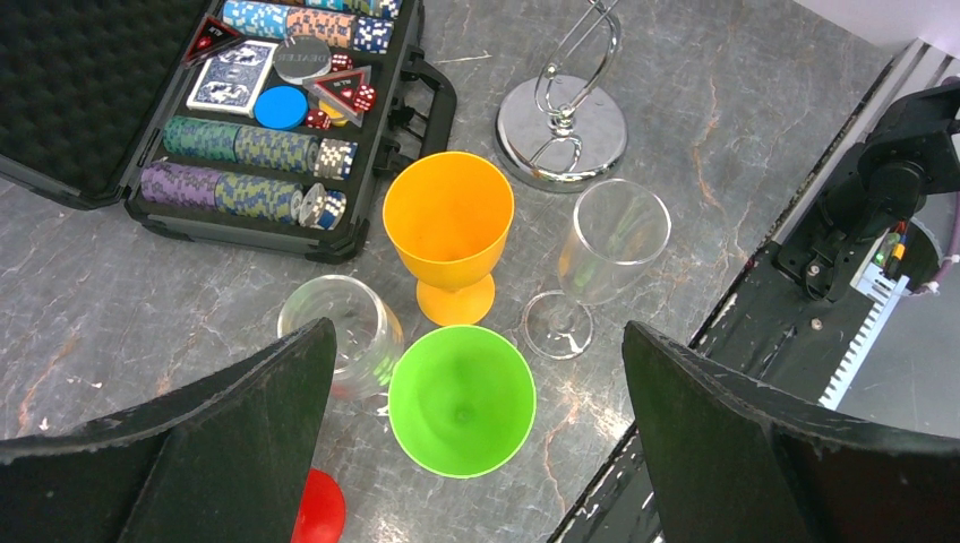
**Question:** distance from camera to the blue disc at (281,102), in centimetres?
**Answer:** 47.1 centimetres

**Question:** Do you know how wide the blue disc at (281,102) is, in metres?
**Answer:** 0.050 metres

